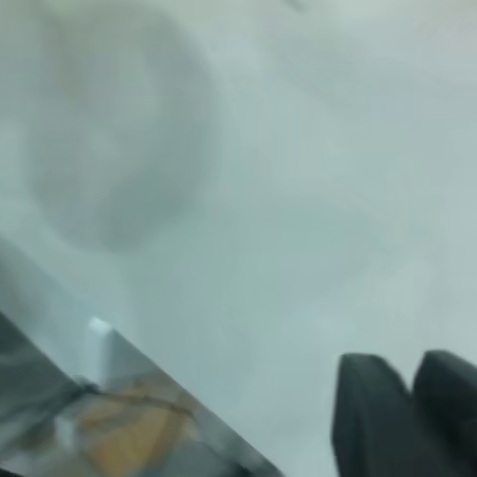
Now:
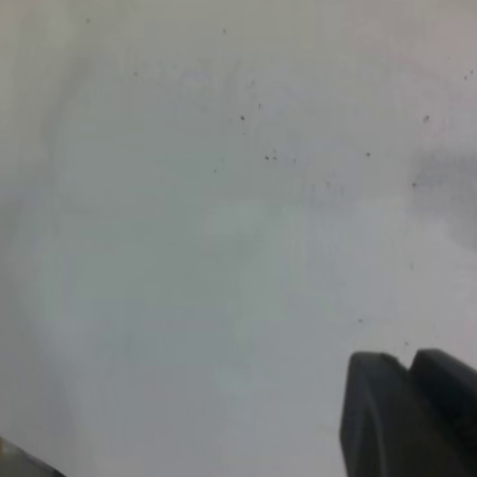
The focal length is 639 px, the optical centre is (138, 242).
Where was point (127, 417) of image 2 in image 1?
hidden
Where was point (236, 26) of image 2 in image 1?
out of view
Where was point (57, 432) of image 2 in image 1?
[300, 441]
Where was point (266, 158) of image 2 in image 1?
out of view
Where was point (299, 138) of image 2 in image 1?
out of view
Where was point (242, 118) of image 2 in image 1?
out of view
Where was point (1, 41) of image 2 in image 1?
[314, 49]
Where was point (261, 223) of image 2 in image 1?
out of view
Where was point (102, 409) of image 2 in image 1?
hidden
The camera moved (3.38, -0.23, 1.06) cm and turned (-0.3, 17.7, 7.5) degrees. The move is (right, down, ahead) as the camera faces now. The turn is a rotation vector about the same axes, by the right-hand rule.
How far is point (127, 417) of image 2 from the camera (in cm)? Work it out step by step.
Same point in image 1: hidden, so can't triangulate
Depth ≈ 30.7 cm
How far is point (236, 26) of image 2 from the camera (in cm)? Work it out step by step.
Same point in image 1: out of view, so can't triangulate
Depth ≈ 21.5 cm
